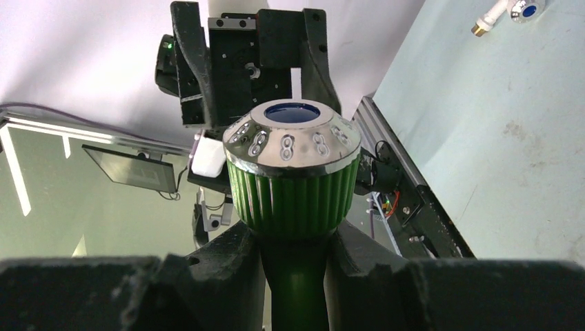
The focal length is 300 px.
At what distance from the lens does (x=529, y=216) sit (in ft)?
1.228

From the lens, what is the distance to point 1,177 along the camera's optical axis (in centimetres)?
111.6

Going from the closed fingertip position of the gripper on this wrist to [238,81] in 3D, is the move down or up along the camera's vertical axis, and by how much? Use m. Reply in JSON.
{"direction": "up", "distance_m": 0.093}

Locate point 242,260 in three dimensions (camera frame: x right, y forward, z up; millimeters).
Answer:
(-13, 75, -24)

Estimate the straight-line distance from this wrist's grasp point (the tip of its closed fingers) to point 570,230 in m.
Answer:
0.365

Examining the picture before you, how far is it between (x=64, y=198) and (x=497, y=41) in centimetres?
153.7

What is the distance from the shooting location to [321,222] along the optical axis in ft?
0.264

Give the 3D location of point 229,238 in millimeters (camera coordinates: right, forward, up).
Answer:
(-20, 92, -22)

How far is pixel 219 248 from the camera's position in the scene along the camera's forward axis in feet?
0.276

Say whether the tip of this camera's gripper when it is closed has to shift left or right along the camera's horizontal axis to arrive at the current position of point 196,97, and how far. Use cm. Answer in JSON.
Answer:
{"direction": "left", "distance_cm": 7.9}

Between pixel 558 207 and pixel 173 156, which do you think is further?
pixel 173 156

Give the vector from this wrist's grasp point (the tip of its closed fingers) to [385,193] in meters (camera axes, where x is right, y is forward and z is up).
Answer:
(0.195, 0.490, -0.041)

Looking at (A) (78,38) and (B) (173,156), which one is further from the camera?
(B) (173,156)

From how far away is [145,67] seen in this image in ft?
2.419

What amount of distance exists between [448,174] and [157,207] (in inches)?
48.06

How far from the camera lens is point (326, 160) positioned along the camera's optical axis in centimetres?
6.9

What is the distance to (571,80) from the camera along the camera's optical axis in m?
0.358

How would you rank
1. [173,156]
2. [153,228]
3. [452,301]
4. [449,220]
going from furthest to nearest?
1. [153,228]
2. [173,156]
3. [449,220]
4. [452,301]

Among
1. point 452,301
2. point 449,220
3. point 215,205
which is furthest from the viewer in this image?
point 215,205

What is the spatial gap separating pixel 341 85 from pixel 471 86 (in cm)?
38.3

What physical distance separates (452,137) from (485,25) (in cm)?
18.4

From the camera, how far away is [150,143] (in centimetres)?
85.7

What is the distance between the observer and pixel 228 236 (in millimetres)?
94

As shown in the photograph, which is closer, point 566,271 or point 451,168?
point 566,271

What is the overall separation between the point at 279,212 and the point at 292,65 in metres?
0.225

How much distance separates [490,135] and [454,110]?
0.093 meters

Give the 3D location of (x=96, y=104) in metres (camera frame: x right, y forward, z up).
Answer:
(-0.529, 0.783, 0.164)
